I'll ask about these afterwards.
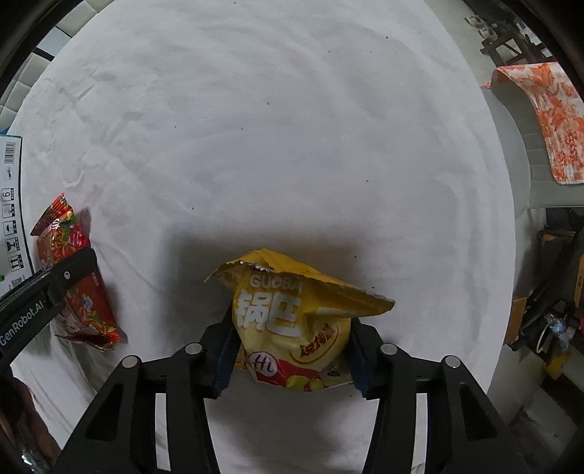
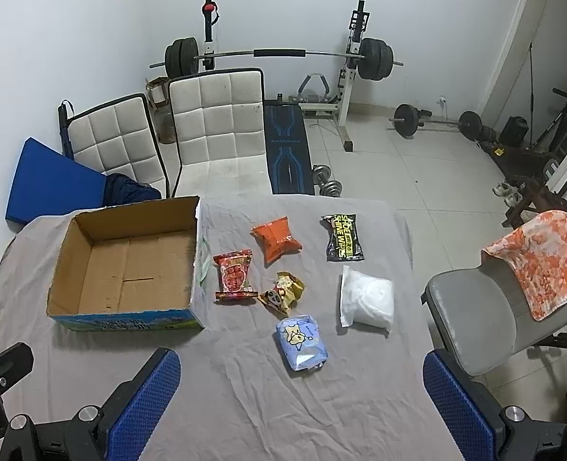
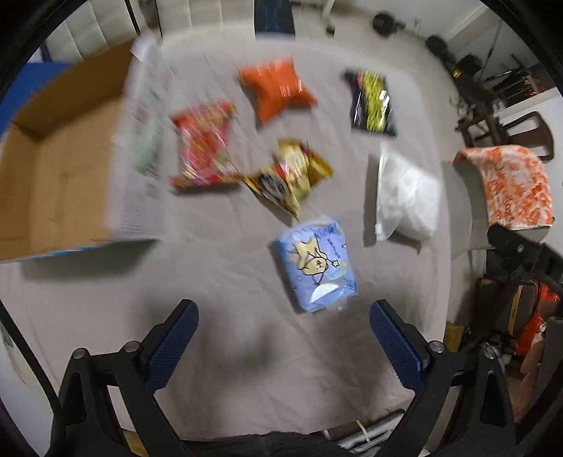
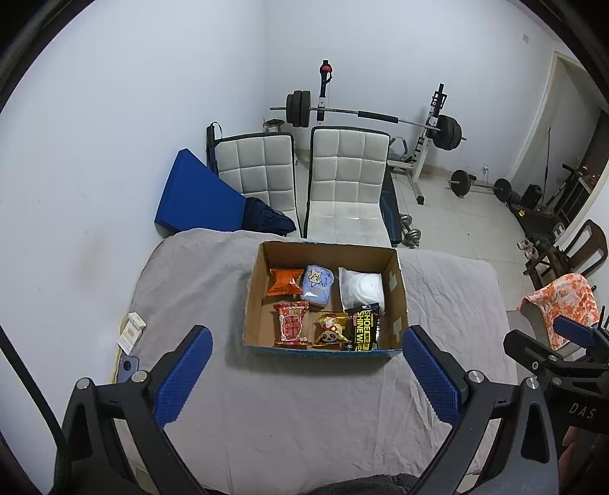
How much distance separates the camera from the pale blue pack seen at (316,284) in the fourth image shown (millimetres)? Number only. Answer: 563
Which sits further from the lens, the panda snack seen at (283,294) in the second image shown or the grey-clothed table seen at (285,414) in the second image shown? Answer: panda snack
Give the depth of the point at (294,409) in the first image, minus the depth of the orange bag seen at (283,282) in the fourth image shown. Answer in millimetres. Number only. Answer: -422
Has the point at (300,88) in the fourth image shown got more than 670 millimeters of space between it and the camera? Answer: yes
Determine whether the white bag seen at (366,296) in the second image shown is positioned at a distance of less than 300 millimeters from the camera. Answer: no
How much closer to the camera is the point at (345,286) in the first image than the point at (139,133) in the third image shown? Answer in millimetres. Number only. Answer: 82
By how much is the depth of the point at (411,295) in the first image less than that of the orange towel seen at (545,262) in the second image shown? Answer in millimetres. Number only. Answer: 591
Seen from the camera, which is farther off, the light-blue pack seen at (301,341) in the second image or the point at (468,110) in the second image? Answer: point at (468,110) in the second image
